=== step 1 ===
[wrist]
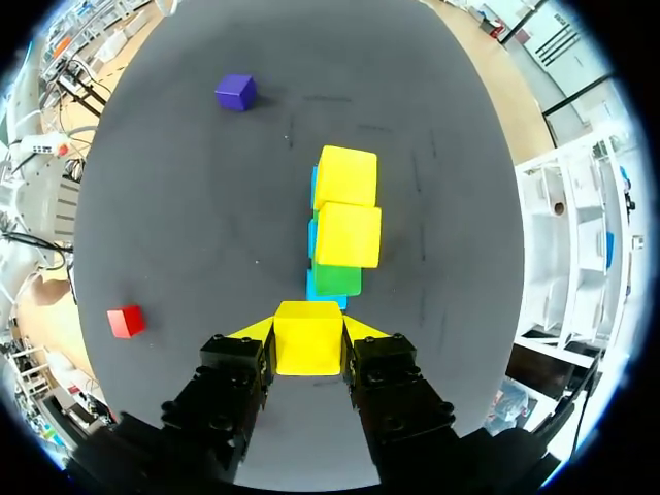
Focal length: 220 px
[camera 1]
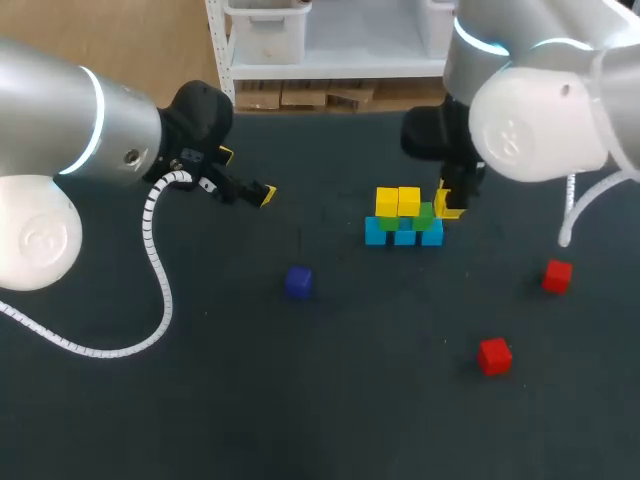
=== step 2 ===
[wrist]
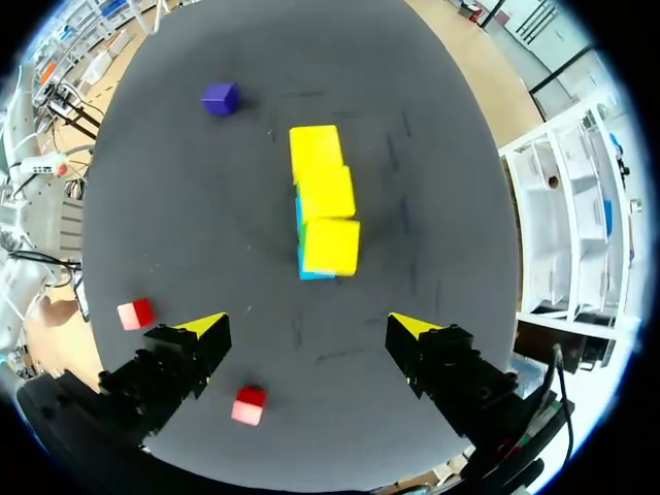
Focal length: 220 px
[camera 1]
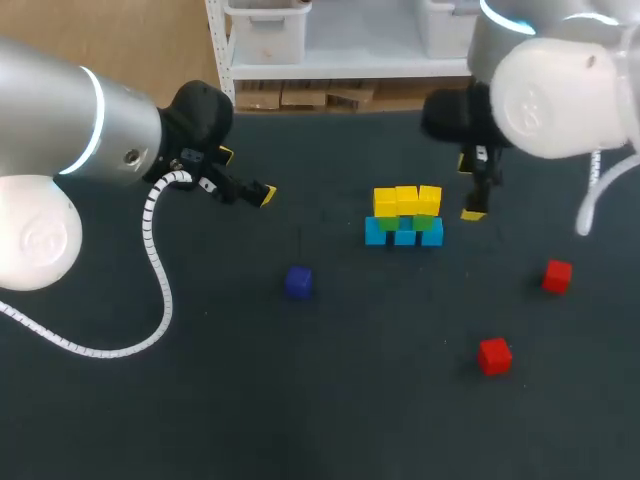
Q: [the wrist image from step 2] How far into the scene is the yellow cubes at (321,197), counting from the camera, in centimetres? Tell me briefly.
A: The camera is 12.6cm from the yellow cubes at (321,197).
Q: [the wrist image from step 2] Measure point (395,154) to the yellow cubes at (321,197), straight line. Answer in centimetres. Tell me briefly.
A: 15.1cm or so.
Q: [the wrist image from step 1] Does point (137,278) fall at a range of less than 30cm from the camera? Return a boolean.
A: true
